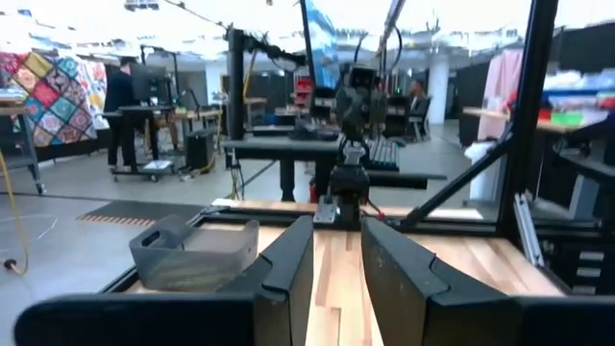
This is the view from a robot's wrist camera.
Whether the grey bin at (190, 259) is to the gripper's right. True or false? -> False.
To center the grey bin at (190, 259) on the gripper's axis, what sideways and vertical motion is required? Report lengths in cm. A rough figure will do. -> 20 to the left / 23 down
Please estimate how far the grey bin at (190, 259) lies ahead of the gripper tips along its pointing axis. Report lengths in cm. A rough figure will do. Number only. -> 32
